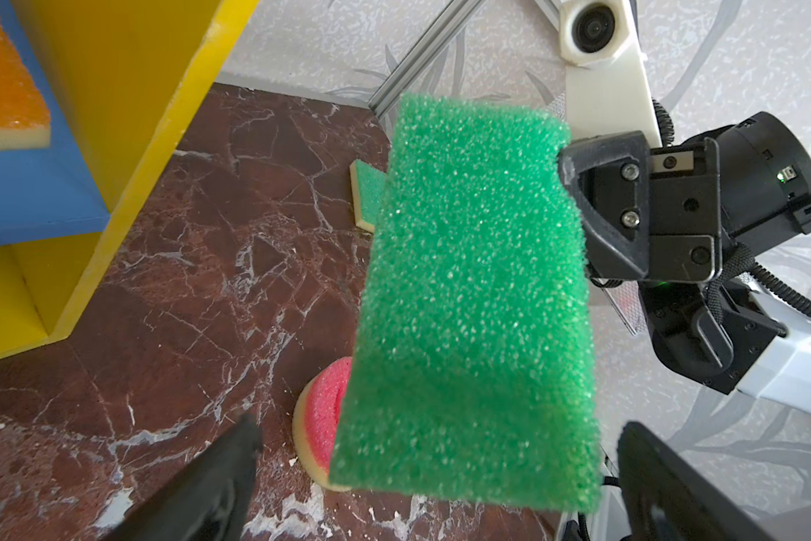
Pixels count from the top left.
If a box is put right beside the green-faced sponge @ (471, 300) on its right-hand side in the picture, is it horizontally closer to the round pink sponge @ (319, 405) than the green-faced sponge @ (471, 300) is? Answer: no
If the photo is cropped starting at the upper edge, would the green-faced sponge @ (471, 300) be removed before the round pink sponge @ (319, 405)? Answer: yes
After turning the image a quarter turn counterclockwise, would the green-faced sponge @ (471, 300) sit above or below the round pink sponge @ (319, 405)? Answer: above
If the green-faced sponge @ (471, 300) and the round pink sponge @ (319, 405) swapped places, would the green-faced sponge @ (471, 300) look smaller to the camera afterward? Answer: yes
